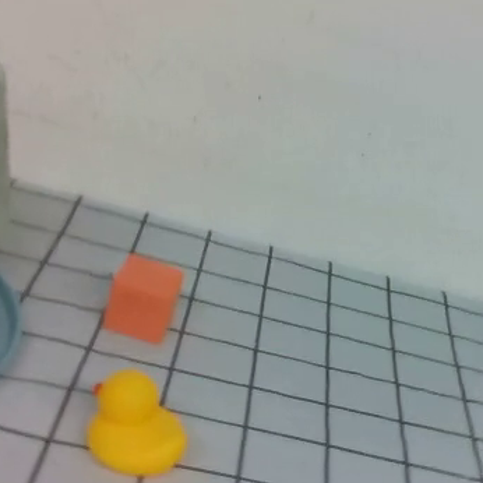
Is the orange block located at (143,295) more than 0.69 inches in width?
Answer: Yes.
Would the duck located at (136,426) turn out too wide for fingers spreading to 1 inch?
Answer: Yes.
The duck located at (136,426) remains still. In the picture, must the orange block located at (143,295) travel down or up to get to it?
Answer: Down.
